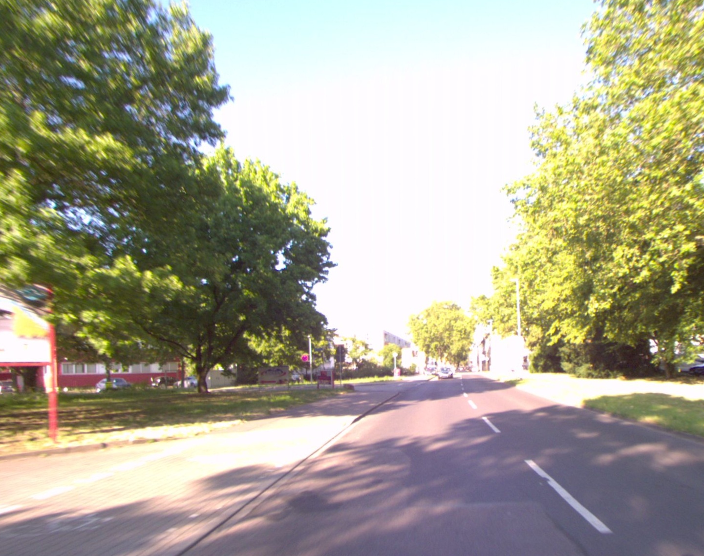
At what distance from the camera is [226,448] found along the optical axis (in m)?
9.54

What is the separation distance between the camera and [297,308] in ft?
74.6

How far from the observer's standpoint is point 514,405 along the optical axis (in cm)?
1510

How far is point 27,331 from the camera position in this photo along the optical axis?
952cm

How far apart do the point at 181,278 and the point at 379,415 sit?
734 cm

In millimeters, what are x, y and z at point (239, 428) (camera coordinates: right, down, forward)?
(-2957, 4062, 11996)

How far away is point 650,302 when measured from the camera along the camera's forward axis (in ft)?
78.1

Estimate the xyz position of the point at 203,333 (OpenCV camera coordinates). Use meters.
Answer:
(-7.49, 3.07, 24.54)

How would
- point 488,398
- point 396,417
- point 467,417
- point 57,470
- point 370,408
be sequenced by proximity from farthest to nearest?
point 488,398, point 370,408, point 396,417, point 467,417, point 57,470

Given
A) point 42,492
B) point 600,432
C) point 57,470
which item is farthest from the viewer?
point 600,432

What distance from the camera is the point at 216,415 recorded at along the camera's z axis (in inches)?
558

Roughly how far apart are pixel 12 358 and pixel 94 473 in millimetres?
3076

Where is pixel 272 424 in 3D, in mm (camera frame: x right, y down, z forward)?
(-2224, 4213, 12685)

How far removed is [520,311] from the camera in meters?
39.4

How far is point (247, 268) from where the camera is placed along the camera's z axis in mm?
19828

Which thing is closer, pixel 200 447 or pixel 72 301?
pixel 200 447

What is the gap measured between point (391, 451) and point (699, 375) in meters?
29.7

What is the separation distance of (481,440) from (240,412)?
899 cm

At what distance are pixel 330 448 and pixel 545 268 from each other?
106 ft

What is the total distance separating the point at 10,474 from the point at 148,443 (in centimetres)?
236

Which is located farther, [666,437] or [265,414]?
[265,414]

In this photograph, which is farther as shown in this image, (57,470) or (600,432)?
(600,432)

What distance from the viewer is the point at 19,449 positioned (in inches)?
374
